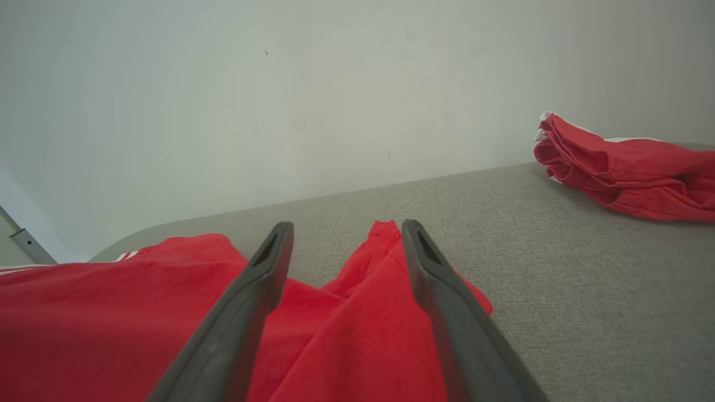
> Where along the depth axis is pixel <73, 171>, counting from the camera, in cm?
About 69.9 centimetres.
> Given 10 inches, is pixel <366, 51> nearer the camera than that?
no
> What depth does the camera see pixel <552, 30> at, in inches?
Its depth is about 15.8 inches.
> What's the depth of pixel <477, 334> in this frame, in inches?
Looks like 2.5 inches.
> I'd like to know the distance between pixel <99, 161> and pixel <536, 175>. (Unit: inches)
Around 36.7 inches, point to point.
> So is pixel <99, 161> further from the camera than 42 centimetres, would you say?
yes
